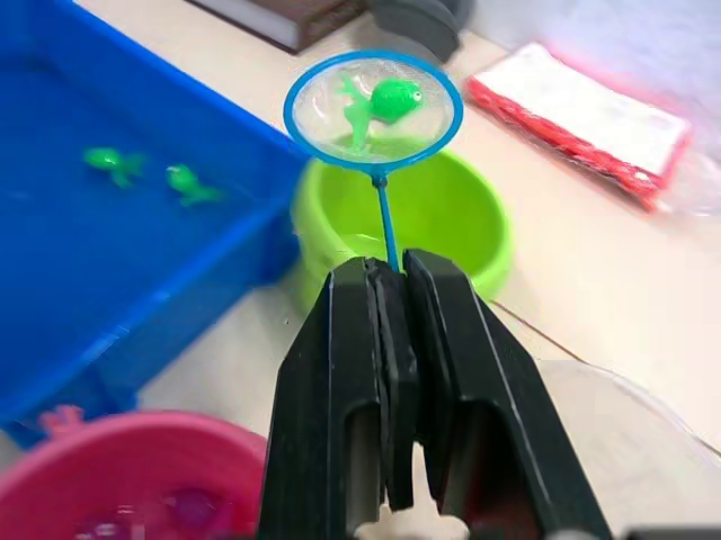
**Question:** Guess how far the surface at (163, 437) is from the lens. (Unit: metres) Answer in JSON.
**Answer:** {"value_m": 0.153}

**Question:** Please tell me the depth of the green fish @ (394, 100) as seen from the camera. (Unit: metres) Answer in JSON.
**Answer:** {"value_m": 0.190}

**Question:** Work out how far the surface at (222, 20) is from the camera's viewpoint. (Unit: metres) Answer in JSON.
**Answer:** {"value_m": 0.454}

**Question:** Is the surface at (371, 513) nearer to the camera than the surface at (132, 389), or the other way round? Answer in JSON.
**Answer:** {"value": "surface at (371, 513)"}

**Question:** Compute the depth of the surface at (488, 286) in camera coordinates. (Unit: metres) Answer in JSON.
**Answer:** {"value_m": 0.212}

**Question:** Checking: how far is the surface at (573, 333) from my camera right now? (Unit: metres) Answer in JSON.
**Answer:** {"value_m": 0.305}

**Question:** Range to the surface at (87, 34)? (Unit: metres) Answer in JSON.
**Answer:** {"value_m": 0.289}

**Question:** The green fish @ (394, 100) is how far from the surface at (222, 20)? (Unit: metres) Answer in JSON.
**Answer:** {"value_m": 0.358}

